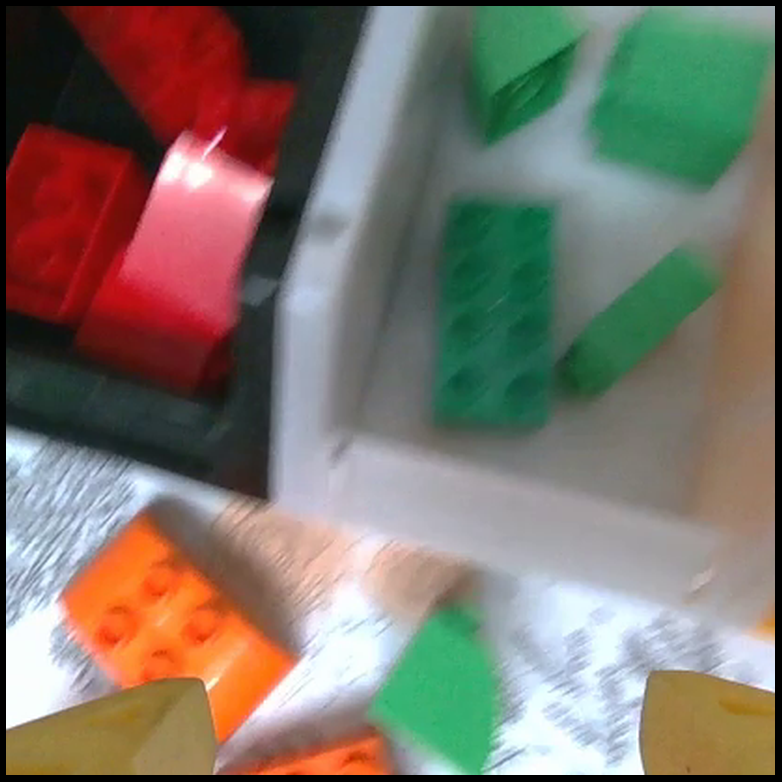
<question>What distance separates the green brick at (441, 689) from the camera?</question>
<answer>17.4 centimetres</answer>
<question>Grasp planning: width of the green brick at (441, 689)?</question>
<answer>2.7 centimetres</answer>
